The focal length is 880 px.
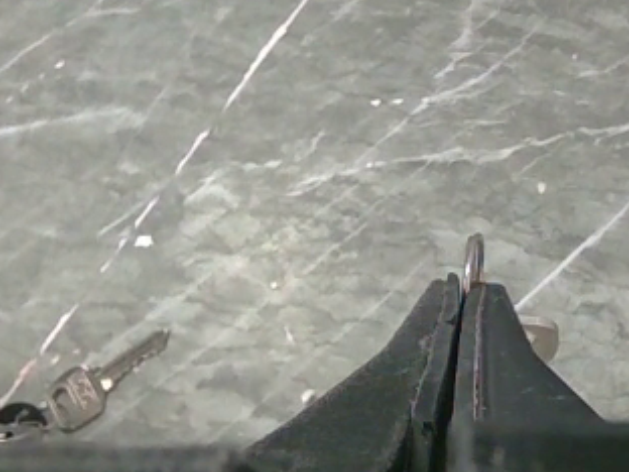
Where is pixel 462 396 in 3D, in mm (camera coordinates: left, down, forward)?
(-16, 18, 97)

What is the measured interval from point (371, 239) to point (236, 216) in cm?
6.5

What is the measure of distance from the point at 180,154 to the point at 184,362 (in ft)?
0.349

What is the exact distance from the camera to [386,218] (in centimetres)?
38.6

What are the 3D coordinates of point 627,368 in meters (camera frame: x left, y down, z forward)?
(-0.120, 0.051, 0.323)

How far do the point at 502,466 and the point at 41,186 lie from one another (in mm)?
436

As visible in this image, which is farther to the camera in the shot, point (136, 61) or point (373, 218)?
point (136, 61)

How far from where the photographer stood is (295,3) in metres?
0.467

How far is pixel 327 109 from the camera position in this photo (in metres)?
0.426

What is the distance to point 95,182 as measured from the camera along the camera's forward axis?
0.439 m

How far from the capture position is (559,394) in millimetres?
94

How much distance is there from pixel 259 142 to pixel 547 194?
14.0 cm

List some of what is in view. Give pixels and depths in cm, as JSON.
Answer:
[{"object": "black tag", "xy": [17, 420], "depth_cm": 38.6}]

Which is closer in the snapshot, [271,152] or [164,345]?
[164,345]

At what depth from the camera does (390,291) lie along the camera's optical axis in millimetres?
368

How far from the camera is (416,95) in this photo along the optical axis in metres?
0.415

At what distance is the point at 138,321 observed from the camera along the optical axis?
39.5 cm

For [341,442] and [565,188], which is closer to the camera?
[341,442]
